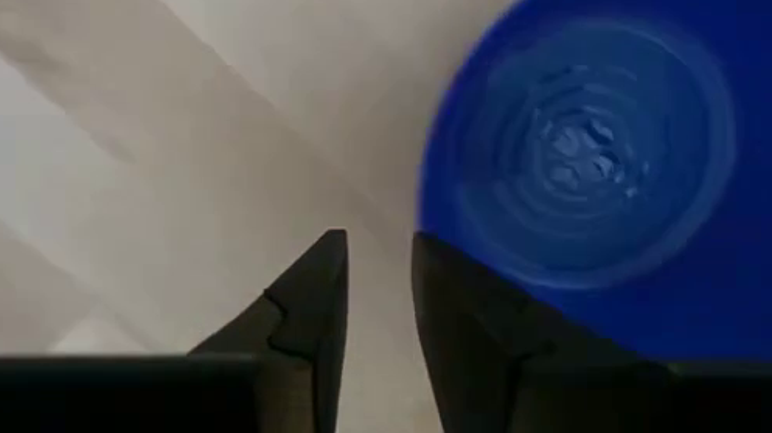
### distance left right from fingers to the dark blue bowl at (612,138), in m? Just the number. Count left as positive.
-0.077

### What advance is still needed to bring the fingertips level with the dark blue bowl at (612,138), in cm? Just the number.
5.7

